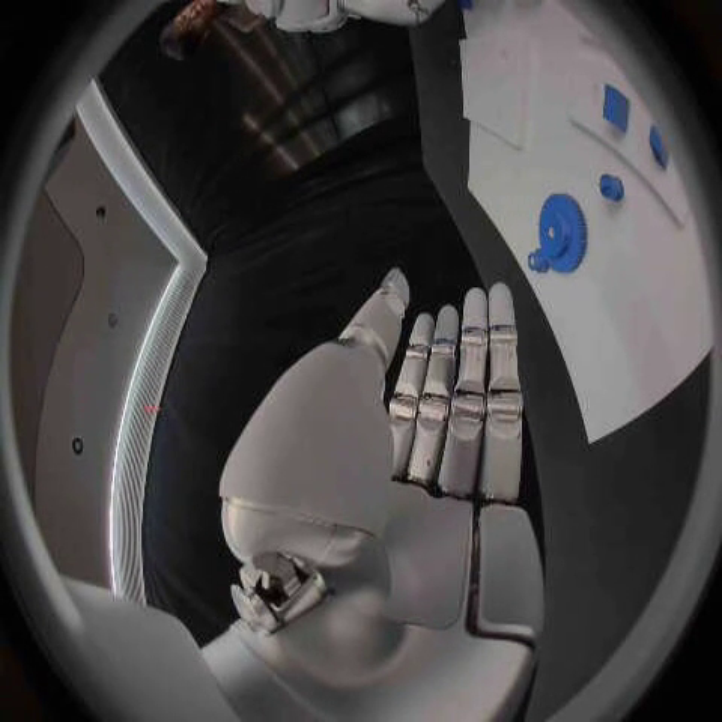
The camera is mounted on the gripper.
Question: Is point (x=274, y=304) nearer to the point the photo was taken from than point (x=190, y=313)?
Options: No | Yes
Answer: Yes

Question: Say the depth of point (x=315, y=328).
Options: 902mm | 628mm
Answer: 902mm

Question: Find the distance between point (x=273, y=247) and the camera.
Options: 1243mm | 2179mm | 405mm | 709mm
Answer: 1243mm

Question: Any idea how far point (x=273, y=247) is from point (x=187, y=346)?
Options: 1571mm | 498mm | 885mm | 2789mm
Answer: 885mm

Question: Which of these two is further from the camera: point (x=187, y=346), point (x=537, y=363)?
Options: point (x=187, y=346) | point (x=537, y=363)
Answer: point (x=187, y=346)

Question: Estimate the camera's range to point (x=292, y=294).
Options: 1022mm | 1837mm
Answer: 1022mm

